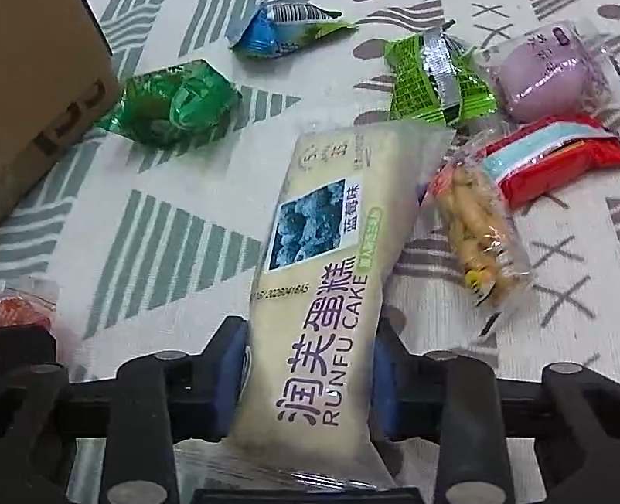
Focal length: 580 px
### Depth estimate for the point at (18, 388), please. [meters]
0.082

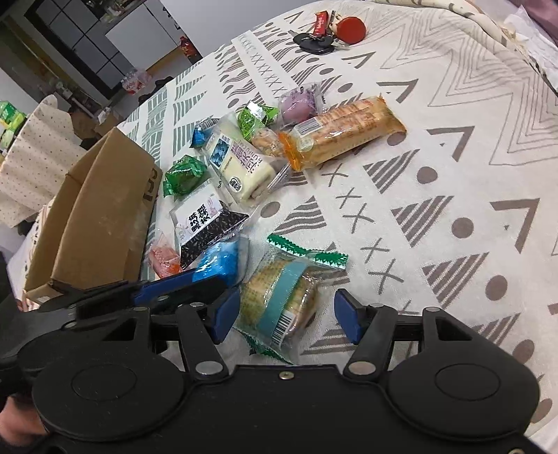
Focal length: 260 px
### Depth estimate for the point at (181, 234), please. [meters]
0.211

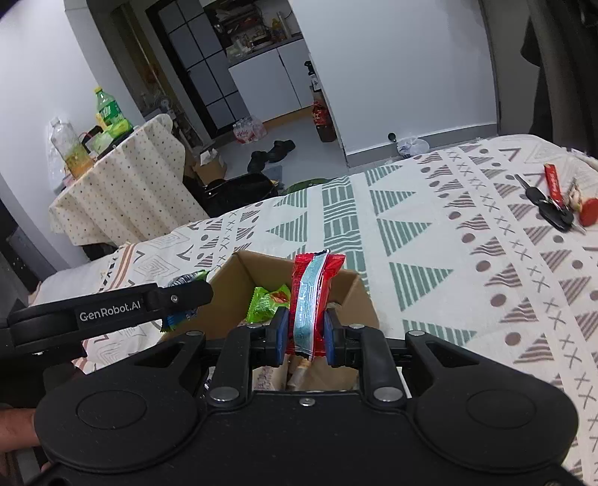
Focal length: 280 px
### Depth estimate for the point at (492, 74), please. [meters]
1.011

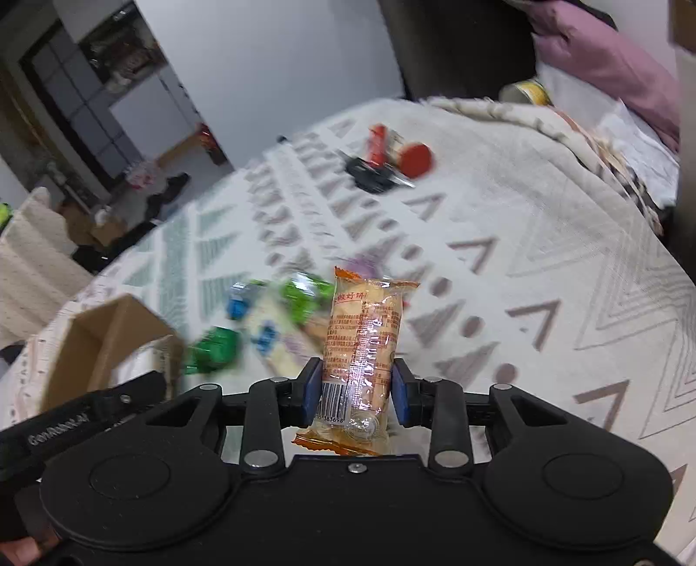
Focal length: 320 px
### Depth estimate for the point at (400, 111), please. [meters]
0.432

